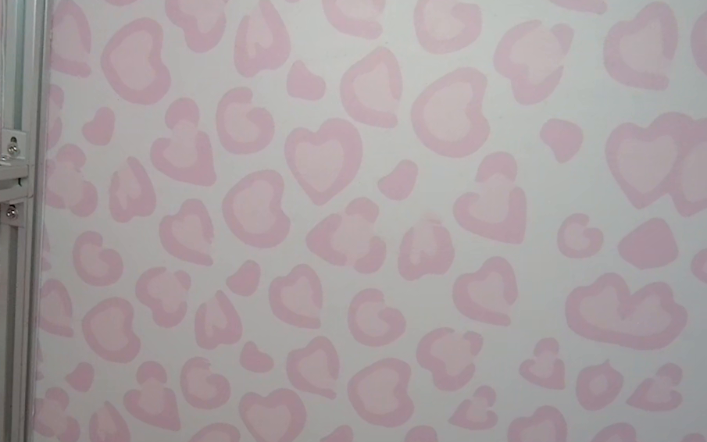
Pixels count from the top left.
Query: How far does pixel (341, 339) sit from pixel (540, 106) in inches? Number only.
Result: 10.5
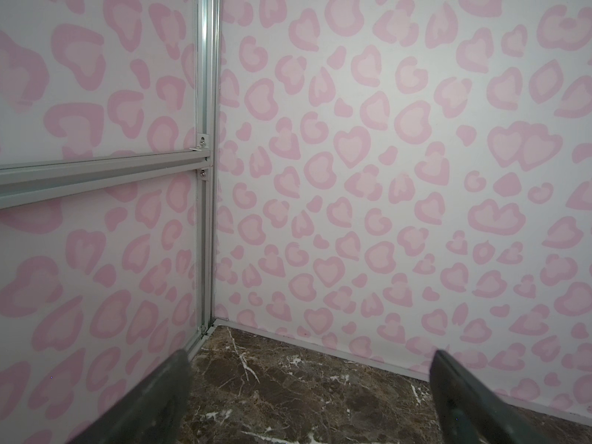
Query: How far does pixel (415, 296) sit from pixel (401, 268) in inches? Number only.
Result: 2.8
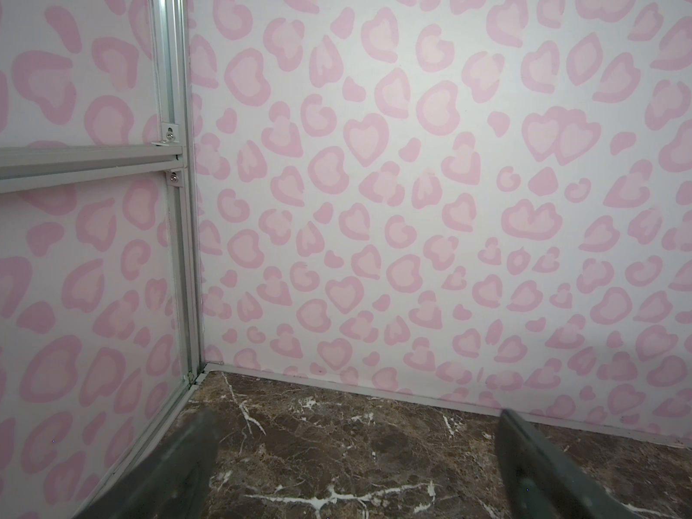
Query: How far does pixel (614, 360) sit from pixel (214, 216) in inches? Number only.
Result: 32.1
